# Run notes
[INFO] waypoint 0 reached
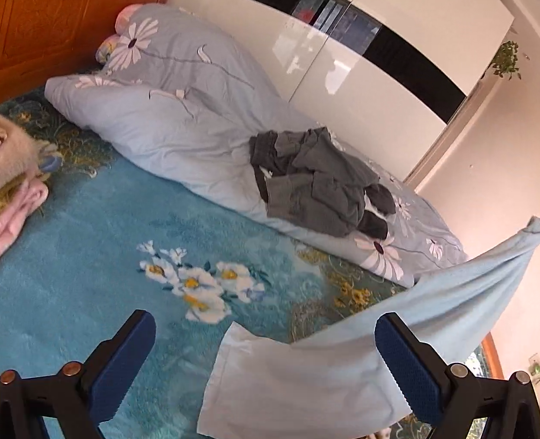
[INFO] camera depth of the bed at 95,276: 33.9 cm
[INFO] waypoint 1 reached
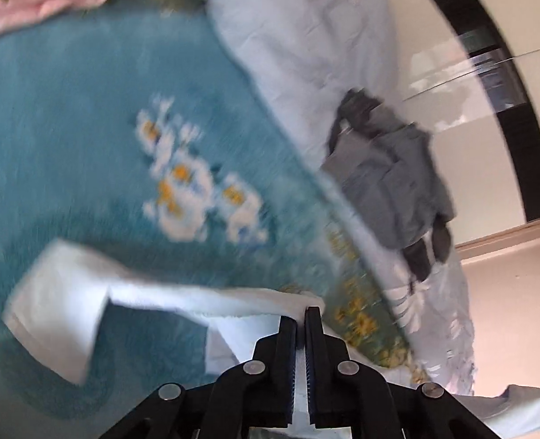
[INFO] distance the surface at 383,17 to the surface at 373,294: 82.6 cm
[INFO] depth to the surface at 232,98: 40.4 cm
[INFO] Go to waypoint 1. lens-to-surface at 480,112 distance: 112.7 cm
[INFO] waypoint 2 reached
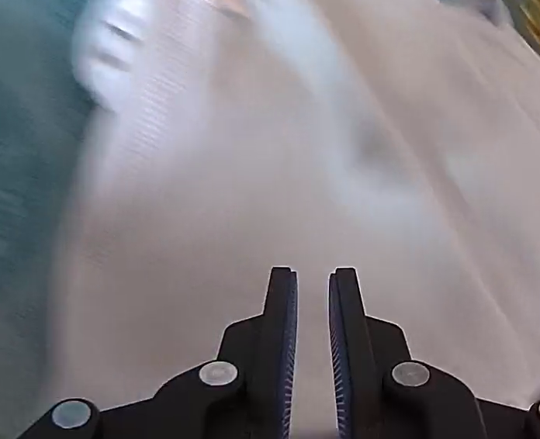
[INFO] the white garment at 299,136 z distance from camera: 21.6 cm
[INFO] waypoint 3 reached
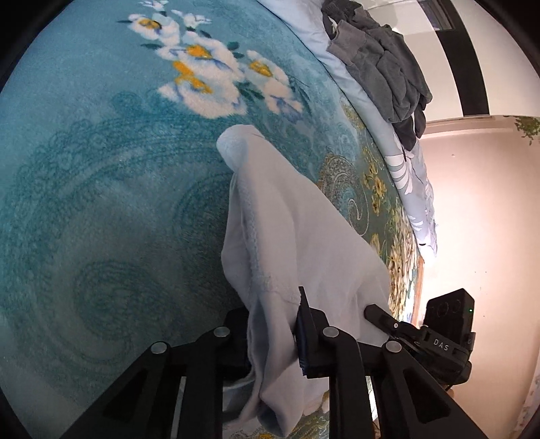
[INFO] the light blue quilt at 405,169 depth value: 42.8 cm
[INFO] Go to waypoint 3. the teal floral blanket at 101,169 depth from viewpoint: 8.3 cm
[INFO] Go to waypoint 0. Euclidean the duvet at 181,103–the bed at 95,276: 44.5 cm
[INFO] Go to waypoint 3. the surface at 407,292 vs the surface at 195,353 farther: the surface at 407,292
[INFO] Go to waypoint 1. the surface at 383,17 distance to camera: 63.5 cm
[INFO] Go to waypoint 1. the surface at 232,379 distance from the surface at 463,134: 171.9 cm
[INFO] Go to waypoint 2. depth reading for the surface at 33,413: 16.4 cm
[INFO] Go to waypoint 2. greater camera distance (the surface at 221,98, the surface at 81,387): the surface at 221,98
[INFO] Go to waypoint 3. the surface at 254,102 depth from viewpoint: 16.3 cm
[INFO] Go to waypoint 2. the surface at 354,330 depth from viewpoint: 9.5 cm
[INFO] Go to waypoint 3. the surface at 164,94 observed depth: 10.7 cm
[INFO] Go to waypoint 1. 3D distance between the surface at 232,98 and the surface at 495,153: 159.2 cm
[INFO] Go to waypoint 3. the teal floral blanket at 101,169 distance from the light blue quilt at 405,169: 57.0 cm
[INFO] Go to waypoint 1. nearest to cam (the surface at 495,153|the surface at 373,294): the surface at 373,294
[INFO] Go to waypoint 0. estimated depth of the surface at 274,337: 41.6 cm
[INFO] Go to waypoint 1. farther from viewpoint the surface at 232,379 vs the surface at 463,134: the surface at 463,134
